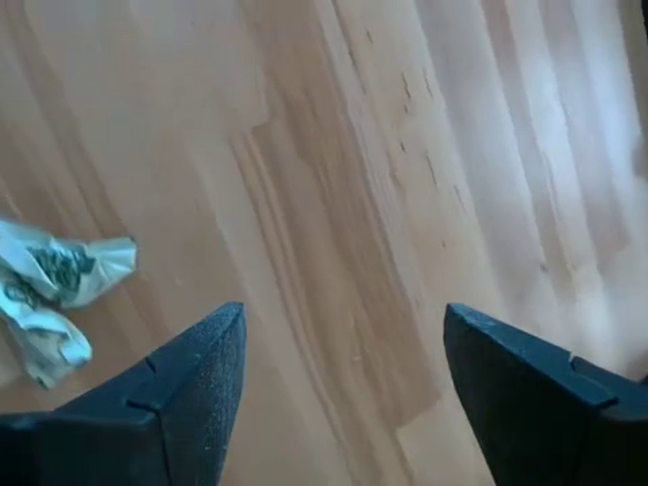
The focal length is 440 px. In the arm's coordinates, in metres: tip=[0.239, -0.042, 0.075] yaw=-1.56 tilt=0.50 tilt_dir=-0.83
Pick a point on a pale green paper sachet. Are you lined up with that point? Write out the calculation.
Pale green paper sachet: pixel (30, 272)
Where the gripper would land: (255, 281)
Error right in the picture ≈ -0.083 m
Error up in the picture ≈ 0.007 m
Picture right, in the arm's axes = (cos(yaw), sin(yaw)) = (cos(-1.56), sin(-1.56)) = (0.011, -1.000)
Picture up, in the arm's axes = (-sin(yaw), cos(yaw)) = (1.000, 0.011)
Move = error right * picture right + error up * picture up = -0.083 * (0.011, -1.000) + 0.007 * (1.000, 0.011) = (0.006, 0.083) m
Target = tip + move = (0.239, -0.042) + (0.006, 0.083) = (0.245, 0.041) m
Distance to move = sqrt(0.006^2 + 0.083^2) = 0.083 m
Lined up (within 0.02 m)? 0.083 >= 0.02, so no
